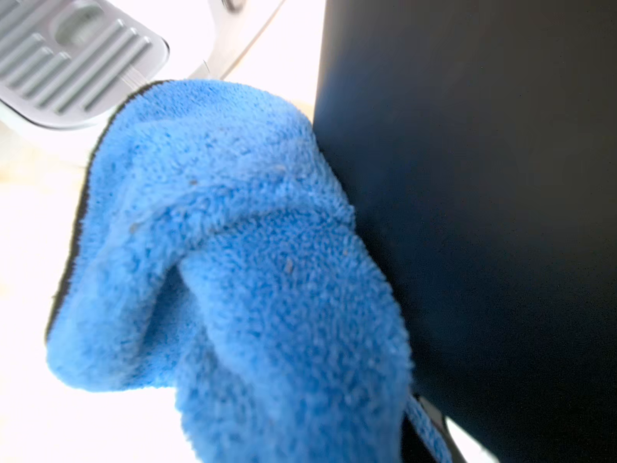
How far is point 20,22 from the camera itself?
0.466 feet

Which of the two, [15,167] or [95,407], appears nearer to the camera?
[95,407]

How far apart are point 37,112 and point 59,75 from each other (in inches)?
0.83

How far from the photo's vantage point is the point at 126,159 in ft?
0.248

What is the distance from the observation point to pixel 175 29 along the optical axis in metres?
0.147

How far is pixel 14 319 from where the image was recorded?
0.453ft

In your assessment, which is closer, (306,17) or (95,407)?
(95,407)

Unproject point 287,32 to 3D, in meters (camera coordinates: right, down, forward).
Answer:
(-0.013, -0.123, 0.169)

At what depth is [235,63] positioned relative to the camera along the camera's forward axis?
0.536 ft

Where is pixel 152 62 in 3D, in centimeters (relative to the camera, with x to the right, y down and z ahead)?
(-8.2, -8.3, 13.8)

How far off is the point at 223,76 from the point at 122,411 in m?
0.176

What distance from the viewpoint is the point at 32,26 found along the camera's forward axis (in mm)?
141

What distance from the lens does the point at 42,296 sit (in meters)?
0.140

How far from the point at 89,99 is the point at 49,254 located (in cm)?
7.8

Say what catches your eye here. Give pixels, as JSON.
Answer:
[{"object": "cloth", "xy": [241, 260]}]

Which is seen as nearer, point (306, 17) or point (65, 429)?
point (65, 429)

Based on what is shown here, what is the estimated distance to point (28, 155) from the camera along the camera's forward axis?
15.3 centimetres

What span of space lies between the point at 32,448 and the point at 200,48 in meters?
0.199
